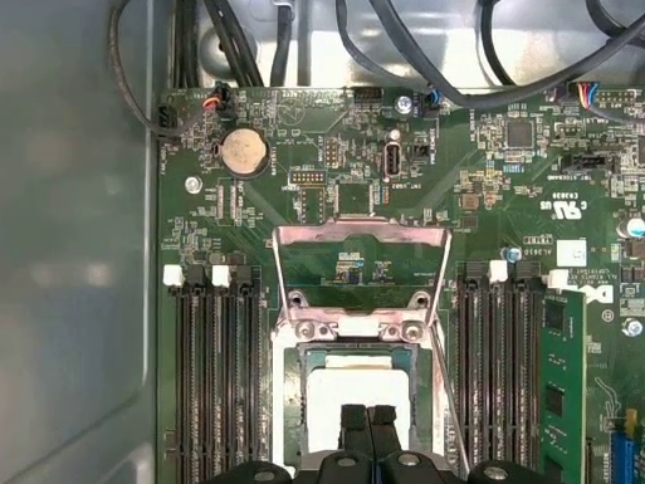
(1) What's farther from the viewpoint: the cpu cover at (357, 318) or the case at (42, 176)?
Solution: The cpu cover
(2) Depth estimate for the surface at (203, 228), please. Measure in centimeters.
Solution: Approx. 22.6 cm
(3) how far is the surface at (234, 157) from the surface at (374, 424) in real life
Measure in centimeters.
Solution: Approx. 12.9 cm
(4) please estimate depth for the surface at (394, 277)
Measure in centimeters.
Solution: Approx. 22.0 cm
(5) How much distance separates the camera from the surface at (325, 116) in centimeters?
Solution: Approx. 22.3 cm
